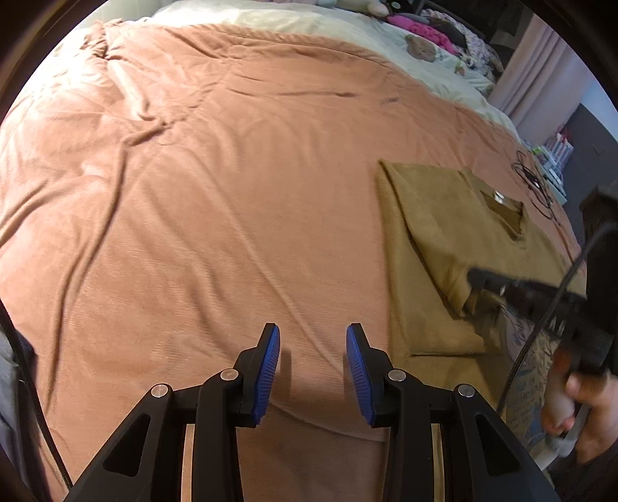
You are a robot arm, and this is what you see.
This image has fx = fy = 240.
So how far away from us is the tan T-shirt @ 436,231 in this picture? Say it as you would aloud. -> nine inches
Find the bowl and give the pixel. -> no bowl visible
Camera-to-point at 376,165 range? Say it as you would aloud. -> eleven inches
